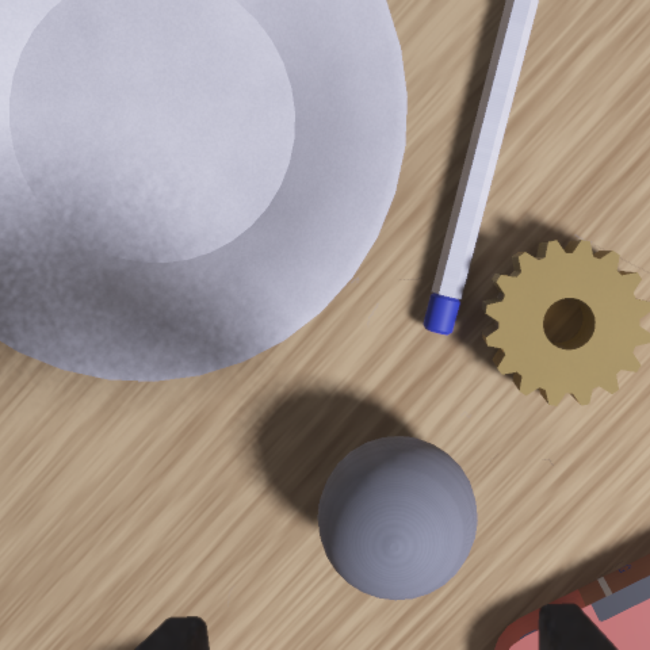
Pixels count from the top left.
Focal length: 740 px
<question>What's the approach-axis offset to the ball near (397, 517) from the fingertips?</question>
<answer>5.3 centimetres</answer>
<question>what's the side-to-side gap from the fingers to the pencil near (480, 164)</question>
<answer>2.5 centimetres right</answer>
<question>Could you tell me the side and height adjustment to line the gripper up with the gear near (595, 336)?</question>
<answer>5.6 centimetres right, then 2.9 centimetres up</answer>
